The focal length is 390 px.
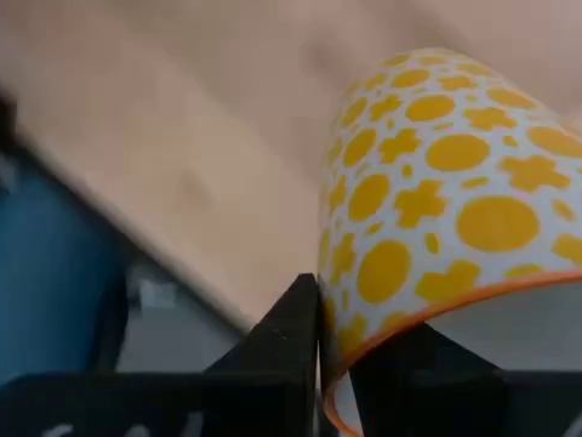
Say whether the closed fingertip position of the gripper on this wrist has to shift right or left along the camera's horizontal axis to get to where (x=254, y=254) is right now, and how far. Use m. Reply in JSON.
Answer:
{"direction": "left", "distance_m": 0.034}

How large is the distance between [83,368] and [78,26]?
1.534 feet

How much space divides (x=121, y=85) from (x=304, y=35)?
0.109 meters

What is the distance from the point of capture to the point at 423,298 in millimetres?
62

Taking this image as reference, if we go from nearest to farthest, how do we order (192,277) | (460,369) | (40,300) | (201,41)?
(460,369)
(201,41)
(192,277)
(40,300)

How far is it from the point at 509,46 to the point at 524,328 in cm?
12.7

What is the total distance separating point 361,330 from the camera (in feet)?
0.226

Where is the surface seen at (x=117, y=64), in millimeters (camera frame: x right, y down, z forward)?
(-97, -86, 219)

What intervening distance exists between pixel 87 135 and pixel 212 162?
83mm

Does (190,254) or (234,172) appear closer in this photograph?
(234,172)

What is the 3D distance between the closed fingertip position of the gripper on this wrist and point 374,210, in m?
0.035

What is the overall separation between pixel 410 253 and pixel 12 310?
20.31 inches

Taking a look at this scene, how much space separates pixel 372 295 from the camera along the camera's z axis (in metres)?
0.070

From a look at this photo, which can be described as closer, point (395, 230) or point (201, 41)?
point (395, 230)

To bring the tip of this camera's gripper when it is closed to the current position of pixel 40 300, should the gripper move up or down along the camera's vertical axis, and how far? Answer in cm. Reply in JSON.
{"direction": "down", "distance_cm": 7.7}

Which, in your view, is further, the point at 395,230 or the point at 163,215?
the point at 163,215

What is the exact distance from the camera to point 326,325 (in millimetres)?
83

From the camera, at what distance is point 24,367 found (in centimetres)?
46.3

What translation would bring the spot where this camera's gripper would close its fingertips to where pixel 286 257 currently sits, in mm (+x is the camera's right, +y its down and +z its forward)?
(-15, 5, 124)

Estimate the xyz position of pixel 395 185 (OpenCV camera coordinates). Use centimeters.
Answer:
(2.2, -0.7, 8.1)

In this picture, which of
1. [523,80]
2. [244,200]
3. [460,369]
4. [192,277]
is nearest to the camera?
[460,369]

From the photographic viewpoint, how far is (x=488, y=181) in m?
0.070

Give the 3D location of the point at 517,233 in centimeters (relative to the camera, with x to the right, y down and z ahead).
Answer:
(3.6, 0.2, 6.1)

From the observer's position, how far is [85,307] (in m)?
0.501

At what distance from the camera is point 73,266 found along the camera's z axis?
1.556 feet

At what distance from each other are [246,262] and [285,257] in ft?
0.083

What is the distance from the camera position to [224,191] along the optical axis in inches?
8.99
